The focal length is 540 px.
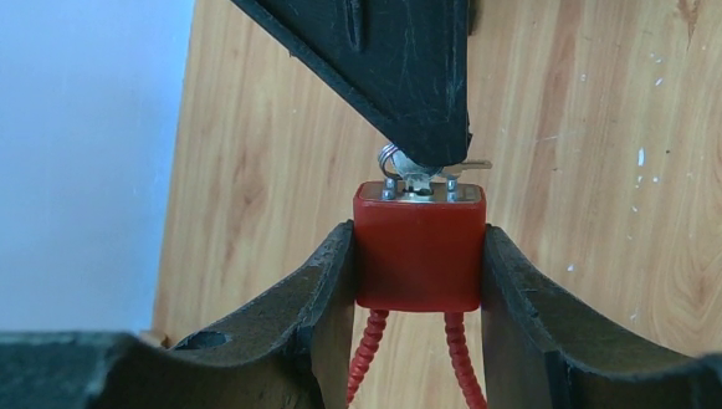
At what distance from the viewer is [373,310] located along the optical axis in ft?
0.493

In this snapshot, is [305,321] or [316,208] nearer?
[305,321]

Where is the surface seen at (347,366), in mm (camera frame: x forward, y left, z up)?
(114, 2, -33)

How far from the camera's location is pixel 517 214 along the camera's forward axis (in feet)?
1.009

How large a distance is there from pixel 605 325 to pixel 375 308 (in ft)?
0.241

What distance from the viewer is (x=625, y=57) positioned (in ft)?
0.853

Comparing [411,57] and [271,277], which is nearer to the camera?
[411,57]

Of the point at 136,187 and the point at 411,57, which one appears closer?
the point at 411,57

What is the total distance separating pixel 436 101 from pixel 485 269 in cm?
4.1

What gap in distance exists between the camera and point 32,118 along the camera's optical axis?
543 millimetres

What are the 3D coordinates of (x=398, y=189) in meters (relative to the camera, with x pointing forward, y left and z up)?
(0.135, -0.010, 0.004)

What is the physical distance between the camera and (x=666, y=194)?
247 mm

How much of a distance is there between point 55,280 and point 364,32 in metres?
0.585

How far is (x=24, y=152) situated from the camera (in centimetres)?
54.6

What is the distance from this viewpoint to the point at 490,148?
1.052 feet

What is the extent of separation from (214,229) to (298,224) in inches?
5.26

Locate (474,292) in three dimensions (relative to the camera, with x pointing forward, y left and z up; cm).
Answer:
(13.6, -2.9, -2.2)

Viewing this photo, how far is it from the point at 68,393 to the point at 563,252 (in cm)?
28.3

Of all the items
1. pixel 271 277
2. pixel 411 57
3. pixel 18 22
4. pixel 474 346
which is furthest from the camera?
pixel 18 22

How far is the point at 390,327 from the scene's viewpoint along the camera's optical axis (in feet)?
1.250

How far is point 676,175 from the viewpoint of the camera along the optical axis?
0.243 meters

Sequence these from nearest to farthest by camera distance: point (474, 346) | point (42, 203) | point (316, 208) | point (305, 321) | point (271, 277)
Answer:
point (305, 321), point (474, 346), point (316, 208), point (271, 277), point (42, 203)
